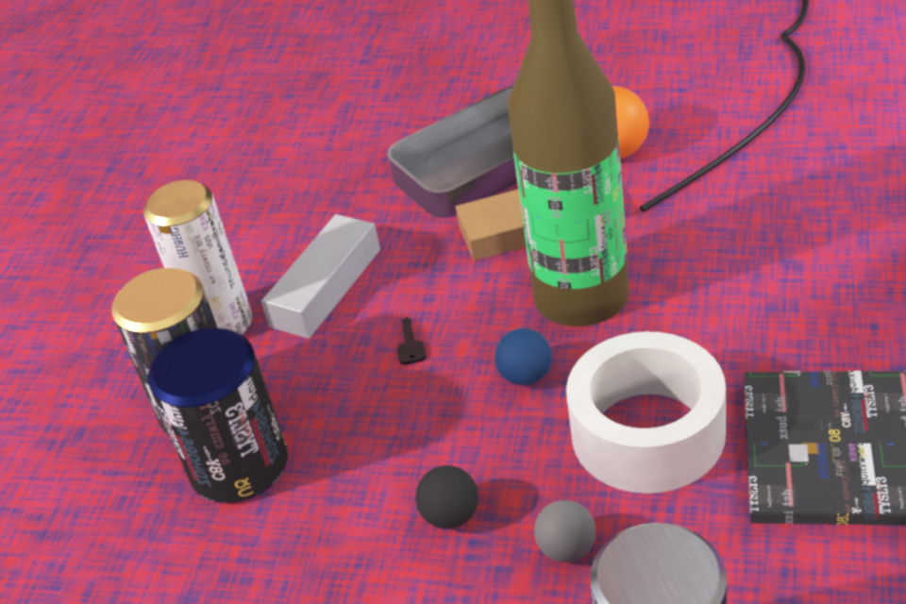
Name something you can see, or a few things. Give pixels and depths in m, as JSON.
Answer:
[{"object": "can", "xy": [198, 247], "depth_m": 1.009}]

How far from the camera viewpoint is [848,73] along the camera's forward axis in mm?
1233

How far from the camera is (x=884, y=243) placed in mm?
1059

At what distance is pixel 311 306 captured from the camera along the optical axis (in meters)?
1.062

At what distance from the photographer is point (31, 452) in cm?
102.1

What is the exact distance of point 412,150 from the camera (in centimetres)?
121.7

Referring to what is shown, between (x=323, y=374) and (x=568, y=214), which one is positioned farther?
(x=323, y=374)

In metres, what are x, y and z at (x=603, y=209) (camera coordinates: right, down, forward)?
(0.109, -0.067, 0.968)

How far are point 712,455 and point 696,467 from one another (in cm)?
1.5

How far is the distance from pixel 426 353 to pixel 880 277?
35.6 cm

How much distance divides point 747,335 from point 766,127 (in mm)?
260

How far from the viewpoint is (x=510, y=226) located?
3.615 ft

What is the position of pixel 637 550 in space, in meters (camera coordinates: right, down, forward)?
(0.103, 0.138, 0.743)

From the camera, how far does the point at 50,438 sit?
3.377ft

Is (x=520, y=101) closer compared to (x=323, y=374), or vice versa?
(x=520, y=101)

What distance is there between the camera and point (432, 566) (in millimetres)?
890

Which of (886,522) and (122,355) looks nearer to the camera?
(886,522)

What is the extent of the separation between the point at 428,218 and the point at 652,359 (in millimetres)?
290
